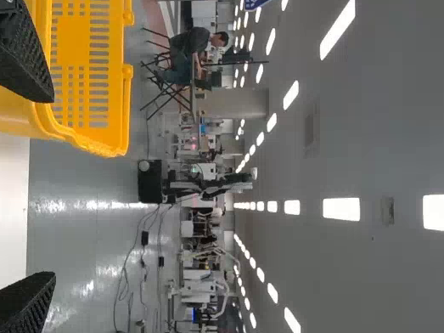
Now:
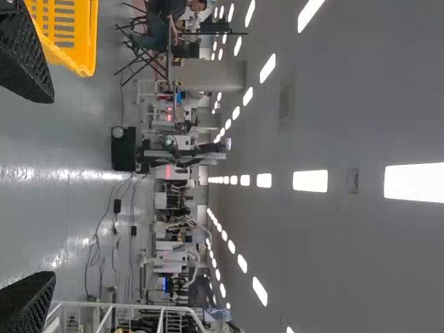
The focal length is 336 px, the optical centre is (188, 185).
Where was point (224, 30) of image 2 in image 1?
[245, 59]
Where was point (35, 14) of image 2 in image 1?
[71, 98]
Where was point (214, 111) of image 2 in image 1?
[238, 137]
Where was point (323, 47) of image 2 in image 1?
[347, 74]
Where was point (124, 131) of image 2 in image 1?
[150, 164]
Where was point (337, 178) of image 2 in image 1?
[370, 207]
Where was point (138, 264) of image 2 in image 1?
[166, 295]
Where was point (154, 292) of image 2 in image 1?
[183, 323]
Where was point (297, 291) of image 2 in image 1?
[333, 326]
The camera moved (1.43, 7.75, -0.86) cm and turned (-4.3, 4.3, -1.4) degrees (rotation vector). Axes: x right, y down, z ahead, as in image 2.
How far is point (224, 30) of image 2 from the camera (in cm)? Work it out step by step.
Same point in image 1: (245, 59)
Lens distortion: small
Corrected for the turn = (245, 59) rotated by (4.3, -4.3, 1.4) degrees = (224, 32)
Shift in y = 32 - 30 = 2 px, too small to triangulate
Depth by eye ≈ 778.9 cm
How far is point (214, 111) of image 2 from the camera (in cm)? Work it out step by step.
Same point in image 1: (238, 137)
Lens distortion: small
Corrected for the turn = (238, 137) rotated by (4.3, -4.3, 1.4) degrees = (214, 112)
Shift in y = 112 - 111 = 1 px, too small to triangulate
Depth by eye ≈ 927.3 cm
